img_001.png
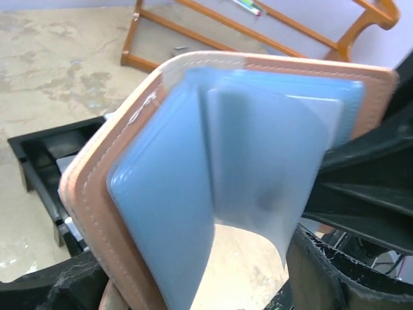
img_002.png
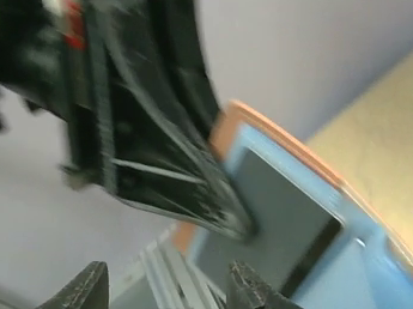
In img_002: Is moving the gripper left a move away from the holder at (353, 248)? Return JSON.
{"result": true}
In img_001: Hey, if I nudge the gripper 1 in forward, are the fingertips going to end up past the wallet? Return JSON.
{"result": true}
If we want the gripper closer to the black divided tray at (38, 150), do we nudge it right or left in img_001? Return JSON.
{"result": "left"}
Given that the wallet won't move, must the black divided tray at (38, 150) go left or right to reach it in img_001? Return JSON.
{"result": "right"}
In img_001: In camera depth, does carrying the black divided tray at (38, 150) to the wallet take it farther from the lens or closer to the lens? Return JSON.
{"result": "closer"}
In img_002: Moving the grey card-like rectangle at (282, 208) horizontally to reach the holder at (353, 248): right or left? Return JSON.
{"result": "right"}
